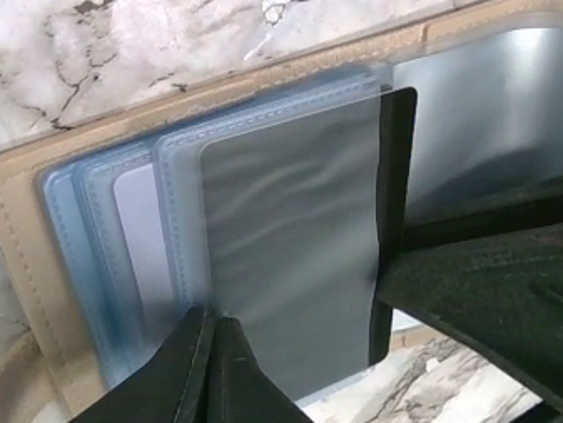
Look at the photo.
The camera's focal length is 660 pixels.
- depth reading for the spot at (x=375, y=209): 16.2 centimetres
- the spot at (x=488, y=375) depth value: 25.9 centimetres
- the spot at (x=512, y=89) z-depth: 17.7 centimetres
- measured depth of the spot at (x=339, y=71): 14.9 centimetres
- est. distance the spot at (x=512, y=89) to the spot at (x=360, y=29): 5.3 centimetres
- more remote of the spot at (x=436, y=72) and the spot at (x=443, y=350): the spot at (x=443, y=350)
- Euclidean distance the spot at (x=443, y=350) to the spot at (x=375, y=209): 9.2 centimetres
